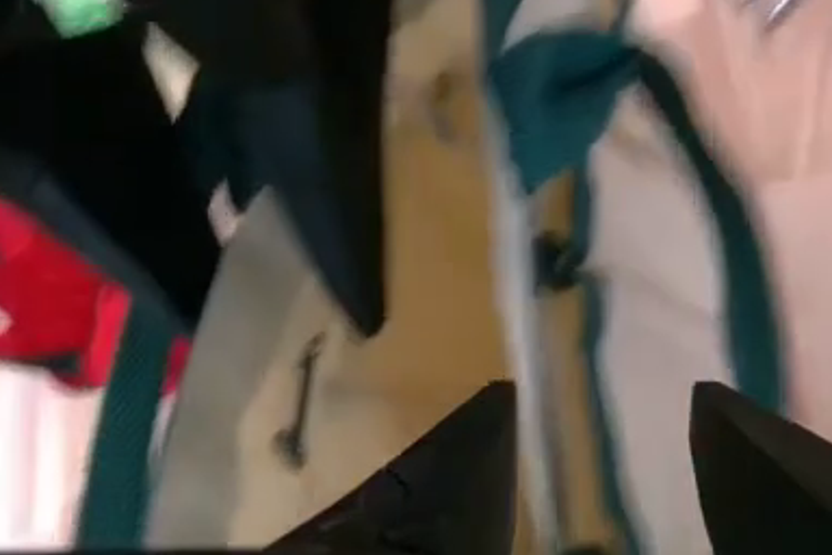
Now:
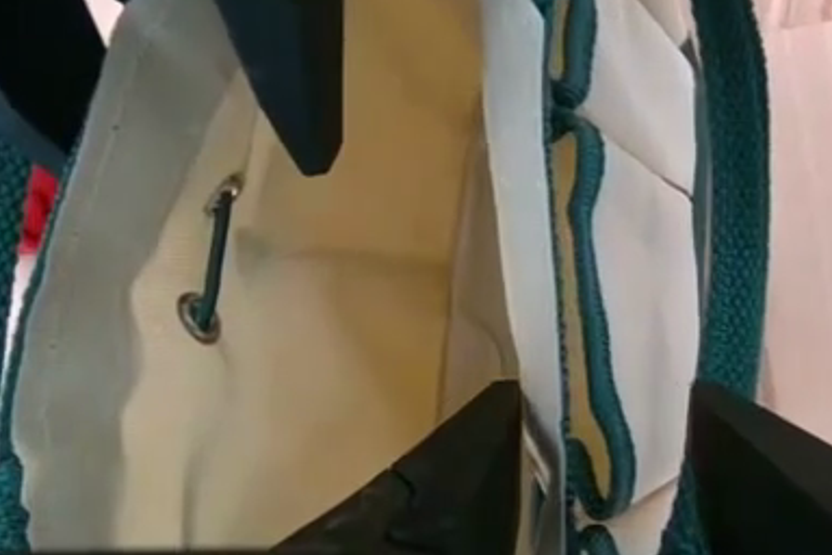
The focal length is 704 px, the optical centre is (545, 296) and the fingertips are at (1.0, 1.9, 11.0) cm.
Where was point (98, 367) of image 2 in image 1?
[212, 486]
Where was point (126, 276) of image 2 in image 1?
[233, 416]
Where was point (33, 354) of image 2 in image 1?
[166, 476]
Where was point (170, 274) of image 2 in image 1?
[267, 414]
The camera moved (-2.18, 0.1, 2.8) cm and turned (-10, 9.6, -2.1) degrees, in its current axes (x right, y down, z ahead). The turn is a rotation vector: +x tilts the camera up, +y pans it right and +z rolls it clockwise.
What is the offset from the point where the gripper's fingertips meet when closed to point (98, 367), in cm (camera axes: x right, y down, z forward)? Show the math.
In image 1: (212, 486)
Lens distortion: small, but the shift is too small to rely on once the turn is undone
Estimated depth ~ 11.0 cm
Right of the camera = (x - centre x) * depth / focal length = (98 - 545) * 11.0 / 704 = -7.0 cm
Down from the camera = (y - centre y) * depth / focal length = (367 - 296) * 11.0 / 704 = 1.1 cm
Offset = (right, down, depth) - fingertips = (-7.0, 1.1, 11.0) - (1.0, 1.9, 11.0) = (-8.0, -0.8, 0.0) cm
Would closing now pinch that exact spot? no
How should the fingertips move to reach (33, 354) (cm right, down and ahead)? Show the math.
In image 1: (166, 476)
Lens distortion: small, but the shift is too small to rely on once the turn is undone
Estimated depth ~ 10.0 cm
Right of the camera = (x - centre x) * depth / focal length = (33 - 545) * 10.0 / 704 = -7.3 cm
Down from the camera = (y - centre y) * depth / focal length = (354 - 296) * 10.0 / 704 = 0.8 cm
Offset = (right, down, depth) - fingertips = (-7.3, 0.8, 10.0) - (1.0, 1.9, 11.0) = (-8.3, -1.1, -1.0) cm
Would closing now pinch that exact spot? no
